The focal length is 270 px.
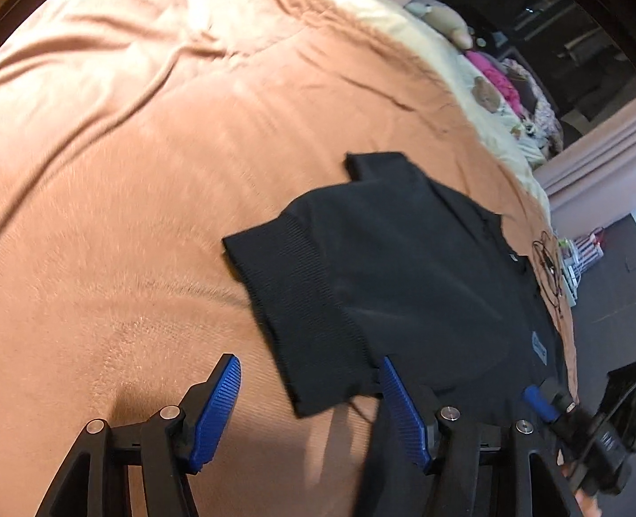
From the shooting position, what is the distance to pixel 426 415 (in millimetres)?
68

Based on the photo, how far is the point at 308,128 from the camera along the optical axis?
248 millimetres

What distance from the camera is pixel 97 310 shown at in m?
0.10

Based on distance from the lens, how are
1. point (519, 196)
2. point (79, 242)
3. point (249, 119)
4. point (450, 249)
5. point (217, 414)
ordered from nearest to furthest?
point (217, 414)
point (79, 242)
point (249, 119)
point (450, 249)
point (519, 196)

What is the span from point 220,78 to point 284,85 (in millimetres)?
79

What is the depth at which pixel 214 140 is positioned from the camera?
0.596ft

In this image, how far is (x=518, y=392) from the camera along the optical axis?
252 mm

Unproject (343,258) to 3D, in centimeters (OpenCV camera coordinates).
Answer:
(1.7, 0.0, 18.0)

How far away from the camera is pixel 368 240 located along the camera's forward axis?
0.20m

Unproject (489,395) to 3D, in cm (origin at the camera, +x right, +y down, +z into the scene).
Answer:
(18.3, 13.7, 21.9)

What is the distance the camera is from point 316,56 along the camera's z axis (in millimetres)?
365

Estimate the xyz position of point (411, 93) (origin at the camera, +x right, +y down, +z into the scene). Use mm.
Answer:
(199, -354, 481)

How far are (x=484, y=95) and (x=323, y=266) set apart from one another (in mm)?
1469

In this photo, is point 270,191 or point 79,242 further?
point 270,191

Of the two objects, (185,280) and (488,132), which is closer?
(185,280)

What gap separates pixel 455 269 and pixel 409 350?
13.1 cm

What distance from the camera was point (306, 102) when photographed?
0.27 meters

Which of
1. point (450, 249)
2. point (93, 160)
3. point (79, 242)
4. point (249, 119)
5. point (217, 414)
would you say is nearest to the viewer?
point (217, 414)

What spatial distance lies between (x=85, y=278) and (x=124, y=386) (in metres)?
0.06

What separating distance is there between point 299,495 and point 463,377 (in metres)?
0.17

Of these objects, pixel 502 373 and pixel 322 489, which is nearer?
pixel 322 489

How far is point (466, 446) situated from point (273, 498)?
0.11 m

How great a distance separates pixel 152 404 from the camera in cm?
9.4
